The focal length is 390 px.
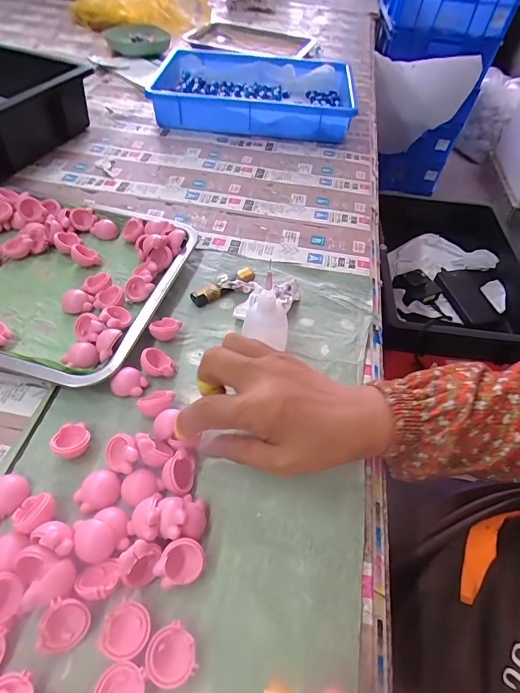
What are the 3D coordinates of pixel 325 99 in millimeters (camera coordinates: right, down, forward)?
(129, -489, 772)

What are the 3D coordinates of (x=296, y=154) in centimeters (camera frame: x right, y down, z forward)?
(6.2, -32.7, 66.4)

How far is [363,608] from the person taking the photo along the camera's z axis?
0.27 meters

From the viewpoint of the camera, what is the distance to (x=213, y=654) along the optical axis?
0.25 m

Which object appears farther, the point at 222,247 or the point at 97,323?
the point at 222,247

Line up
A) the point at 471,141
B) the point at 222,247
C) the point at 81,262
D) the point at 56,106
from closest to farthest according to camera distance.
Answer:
1. the point at 81,262
2. the point at 222,247
3. the point at 56,106
4. the point at 471,141

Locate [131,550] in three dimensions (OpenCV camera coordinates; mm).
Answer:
(-85, 134, 258)

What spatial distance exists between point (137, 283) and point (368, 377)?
264 millimetres

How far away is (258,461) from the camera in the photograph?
0.29m

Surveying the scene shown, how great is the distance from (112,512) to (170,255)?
28.7cm

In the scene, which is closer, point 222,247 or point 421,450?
point 421,450

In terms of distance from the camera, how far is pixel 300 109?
2.091 ft

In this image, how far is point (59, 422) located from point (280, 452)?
0.648 feet

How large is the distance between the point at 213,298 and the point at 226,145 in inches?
14.85

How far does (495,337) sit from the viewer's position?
66.9 centimetres

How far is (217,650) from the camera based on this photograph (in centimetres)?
25.0

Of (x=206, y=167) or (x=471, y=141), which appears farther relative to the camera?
(x=471, y=141)

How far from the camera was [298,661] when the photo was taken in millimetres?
249

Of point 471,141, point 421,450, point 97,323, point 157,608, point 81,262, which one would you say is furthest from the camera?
point 471,141

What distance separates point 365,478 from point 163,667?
0.625 ft

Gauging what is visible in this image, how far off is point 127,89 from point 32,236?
49.0 cm

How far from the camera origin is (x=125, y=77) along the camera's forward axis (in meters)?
0.80

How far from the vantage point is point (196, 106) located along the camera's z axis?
653 mm
